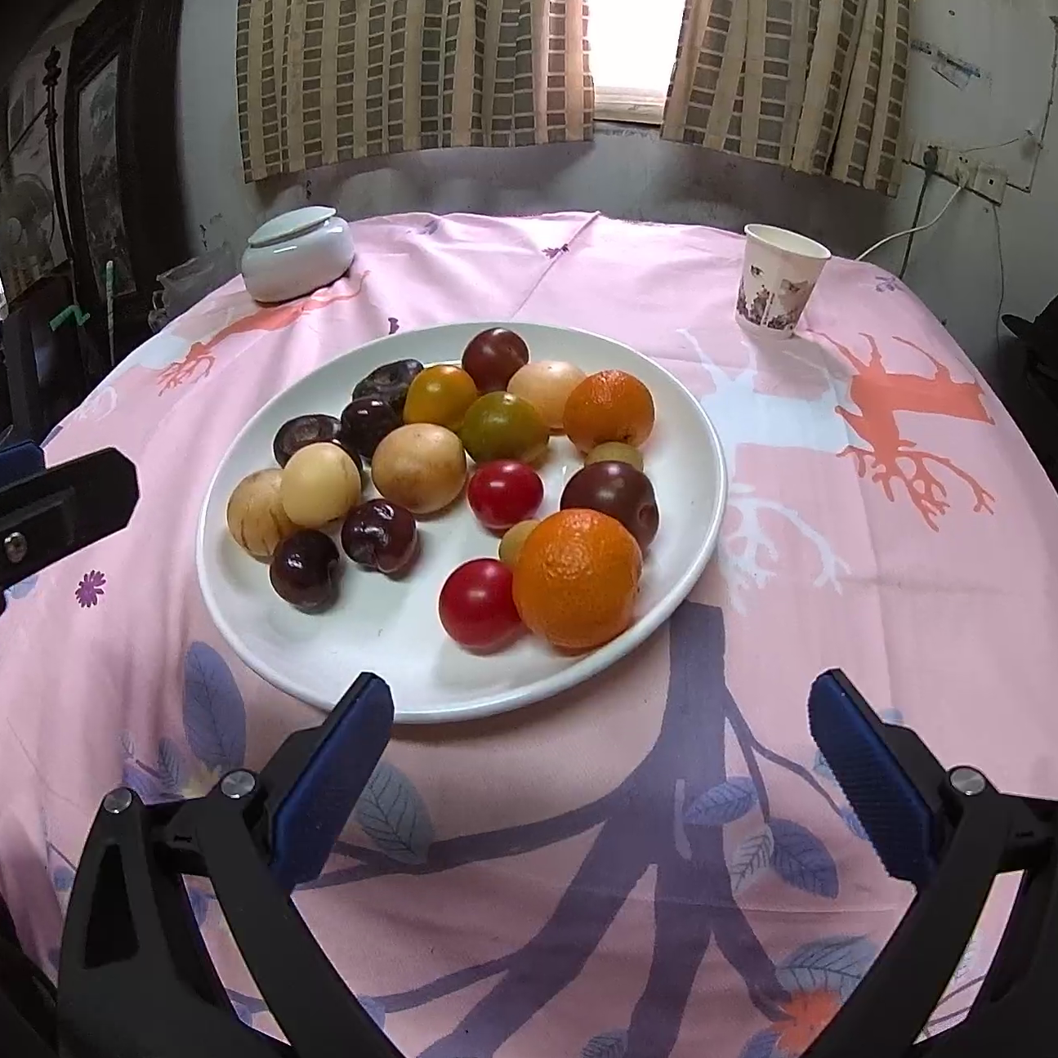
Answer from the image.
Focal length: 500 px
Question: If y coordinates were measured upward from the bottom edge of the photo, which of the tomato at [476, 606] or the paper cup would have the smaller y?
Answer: The tomato

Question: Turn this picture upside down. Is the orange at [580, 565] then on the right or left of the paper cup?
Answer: Right

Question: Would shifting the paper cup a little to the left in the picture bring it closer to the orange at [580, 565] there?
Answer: Yes

